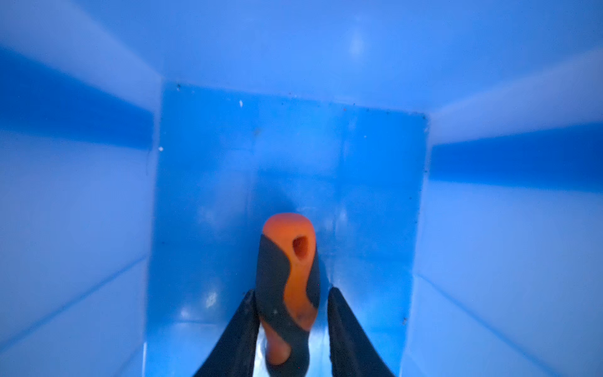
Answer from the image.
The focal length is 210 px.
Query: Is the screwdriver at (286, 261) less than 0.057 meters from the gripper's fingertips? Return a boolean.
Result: True
